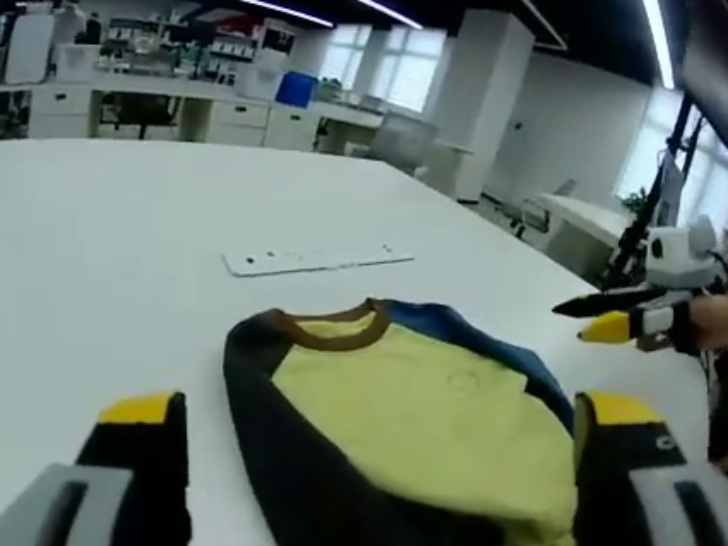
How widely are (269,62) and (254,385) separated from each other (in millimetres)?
2465

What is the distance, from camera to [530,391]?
1.062 ft

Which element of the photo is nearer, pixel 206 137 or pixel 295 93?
pixel 206 137

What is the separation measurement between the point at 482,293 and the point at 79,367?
532 mm

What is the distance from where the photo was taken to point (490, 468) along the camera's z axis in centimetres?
21.9

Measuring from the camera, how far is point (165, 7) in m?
4.372

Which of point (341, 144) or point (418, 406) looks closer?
point (418, 406)

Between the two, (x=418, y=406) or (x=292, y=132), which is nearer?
(x=418, y=406)

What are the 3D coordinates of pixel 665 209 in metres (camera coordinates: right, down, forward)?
(0.797, -0.150, 0.697)

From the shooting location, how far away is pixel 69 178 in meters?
0.454

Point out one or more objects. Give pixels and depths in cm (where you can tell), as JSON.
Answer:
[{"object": "white table", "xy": [17, 273]}, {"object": "pale strip", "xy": [321, 257], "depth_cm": 49.7}, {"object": "brown collar", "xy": [372, 332], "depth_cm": 37.4}]

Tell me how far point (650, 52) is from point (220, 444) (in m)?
5.086

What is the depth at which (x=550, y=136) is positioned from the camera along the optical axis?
4465mm

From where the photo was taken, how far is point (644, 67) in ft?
10.141

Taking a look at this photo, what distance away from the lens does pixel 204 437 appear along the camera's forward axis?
0.715ft

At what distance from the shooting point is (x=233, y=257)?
0.429 meters

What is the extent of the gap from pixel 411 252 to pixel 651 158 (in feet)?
16.103

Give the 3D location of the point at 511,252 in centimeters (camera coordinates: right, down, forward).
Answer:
(33.5, -4.3, 77.5)
